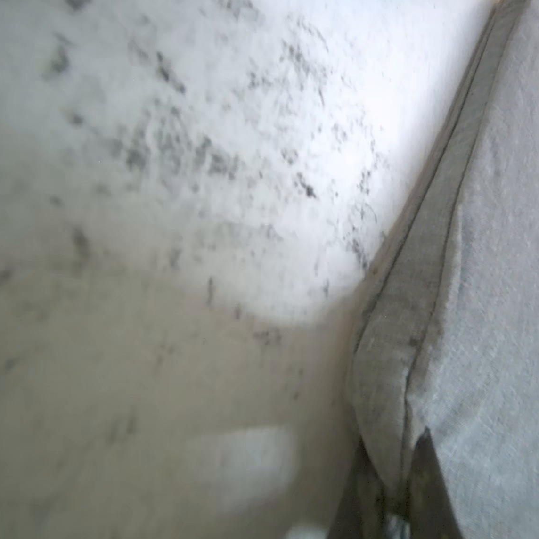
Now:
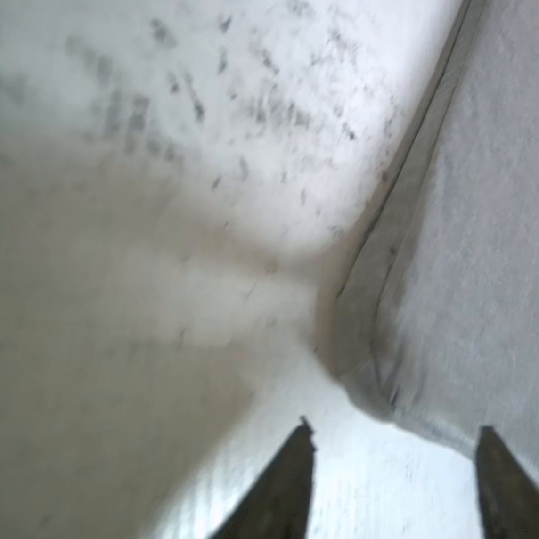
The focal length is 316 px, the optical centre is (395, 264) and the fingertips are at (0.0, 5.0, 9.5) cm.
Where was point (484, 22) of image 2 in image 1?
[503, 74]
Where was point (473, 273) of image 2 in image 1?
[492, 370]
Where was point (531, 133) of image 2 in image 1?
out of view
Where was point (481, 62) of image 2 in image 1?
[502, 116]
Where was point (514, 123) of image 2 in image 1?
[535, 182]
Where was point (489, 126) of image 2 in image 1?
[512, 186]
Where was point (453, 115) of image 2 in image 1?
[475, 173]
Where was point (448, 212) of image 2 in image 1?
[466, 296]
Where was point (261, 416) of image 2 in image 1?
out of view
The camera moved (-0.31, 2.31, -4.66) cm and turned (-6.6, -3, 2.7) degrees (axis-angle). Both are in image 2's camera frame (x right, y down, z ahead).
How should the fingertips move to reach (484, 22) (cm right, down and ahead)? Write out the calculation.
In image 1: (503, 74)
Lens distortion: small, but non-square pixels can throw off triangulation
Estimated depth: about 19.6 cm
Right of the camera: about 5.5 cm
Down from the camera: about -14.1 cm
From the fingertips = (right, down, depth) - fingertips = (5.5, -14.1, 19.6) - (0.0, 5.0, 9.5) = (5.5, -19.1, 10.1) cm
Between the fingers? no
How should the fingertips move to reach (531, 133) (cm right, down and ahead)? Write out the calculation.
In image 1: out of view, so can't triangulate
Estimated depth: about 23.3 cm
Right of the camera: about 10.0 cm
Down from the camera: about -9.1 cm
From the fingertips = (right, down, depth) - fingertips = (10.0, -9.1, 23.3) - (0.0, 5.0, 9.5) = (10.0, -14.1, 13.8) cm
Between the fingers? no
